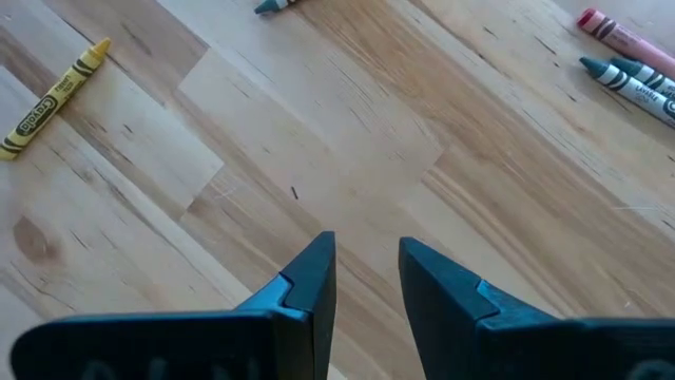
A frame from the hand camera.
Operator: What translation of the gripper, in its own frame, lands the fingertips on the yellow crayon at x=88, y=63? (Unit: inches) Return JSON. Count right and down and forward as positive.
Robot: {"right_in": -6.1, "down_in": -2.2, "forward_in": 4.2}
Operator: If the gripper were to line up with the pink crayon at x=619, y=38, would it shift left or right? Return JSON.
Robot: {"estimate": "right"}
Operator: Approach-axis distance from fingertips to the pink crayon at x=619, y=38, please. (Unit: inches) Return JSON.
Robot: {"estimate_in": 3.6}
